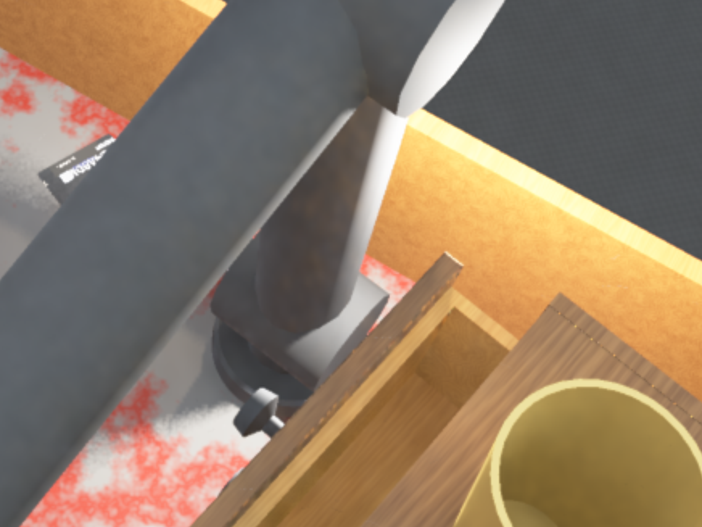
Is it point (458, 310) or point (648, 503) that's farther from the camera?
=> point (458, 310)
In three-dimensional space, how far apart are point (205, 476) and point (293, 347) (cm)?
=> 15.7
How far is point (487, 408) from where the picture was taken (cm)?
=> 56.1
